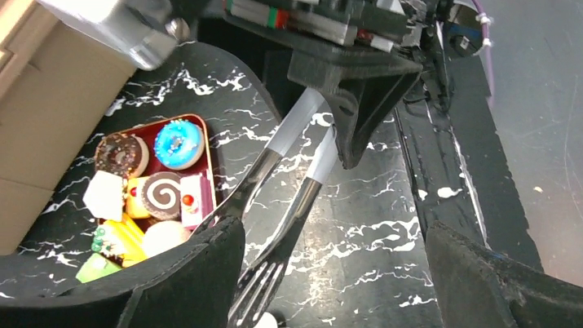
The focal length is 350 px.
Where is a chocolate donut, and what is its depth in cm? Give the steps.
Position in the image: (121, 158)
Edges: (116, 174), (128, 135)
Apparent span = √((128 - 116)² + (174 - 135)²) = 41 px
Actual span ≈ 5.7 cm
Depth = focal length × actual span / apparent span = 350 × 5.7 / 41 = 48.7 cm
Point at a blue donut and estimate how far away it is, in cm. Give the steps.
Position in the image: (178, 144)
Edges: (168, 167), (190, 122)
Apparent span = √((190 - 168)² + (167 - 122)²) = 50 px
Actual span ≈ 6.8 cm
Depth = focal length × actual span / apparent span = 350 × 6.8 / 50 = 47.6 cm
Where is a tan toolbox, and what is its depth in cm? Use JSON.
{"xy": [65, 75], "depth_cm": 43.6}
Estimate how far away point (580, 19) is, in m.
0.481
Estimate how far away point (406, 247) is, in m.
0.435
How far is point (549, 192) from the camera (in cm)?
43.0
